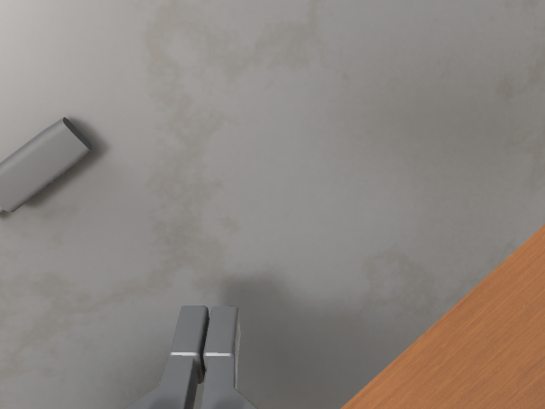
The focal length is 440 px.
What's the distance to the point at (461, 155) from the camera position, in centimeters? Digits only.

16.4

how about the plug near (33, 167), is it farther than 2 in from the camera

yes

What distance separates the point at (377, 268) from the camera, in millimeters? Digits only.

174

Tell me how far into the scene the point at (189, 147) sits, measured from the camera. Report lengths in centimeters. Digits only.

12.8

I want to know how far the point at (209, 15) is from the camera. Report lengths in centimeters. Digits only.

11.5

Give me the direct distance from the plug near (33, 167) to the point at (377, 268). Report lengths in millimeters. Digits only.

125

